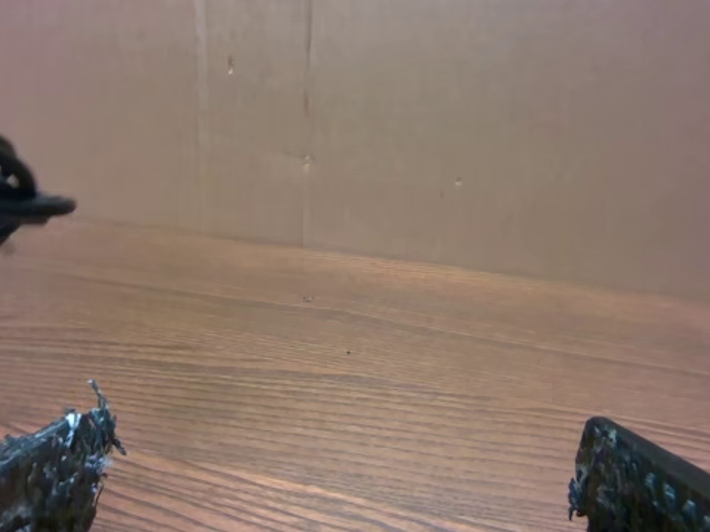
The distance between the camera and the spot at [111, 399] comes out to 36.5 centimeters.
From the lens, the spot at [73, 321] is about 45.8 centimeters away.
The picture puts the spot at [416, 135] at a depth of 57.7 centimeters.
